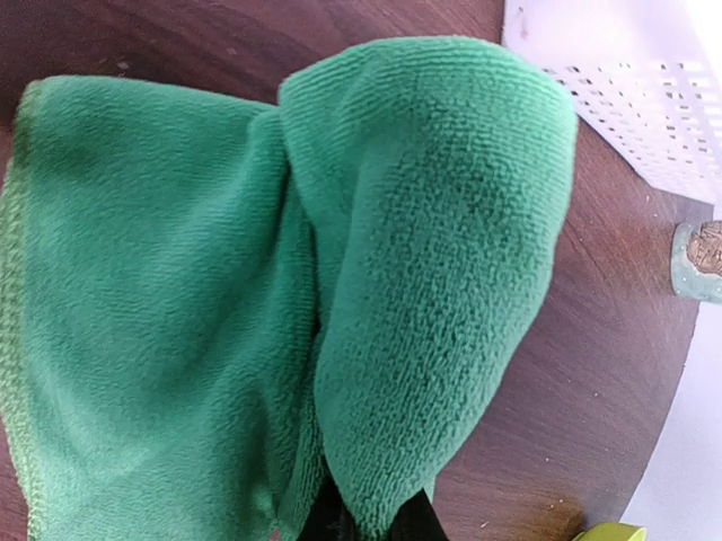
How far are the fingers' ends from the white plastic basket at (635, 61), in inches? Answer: 6.5 in.
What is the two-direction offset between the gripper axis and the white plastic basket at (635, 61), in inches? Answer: Right by 3.9 in; up by 4.6 in.
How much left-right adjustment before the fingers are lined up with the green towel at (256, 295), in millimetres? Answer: Left by 29 mm.
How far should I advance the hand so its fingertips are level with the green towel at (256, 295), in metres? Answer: 0.020 m.
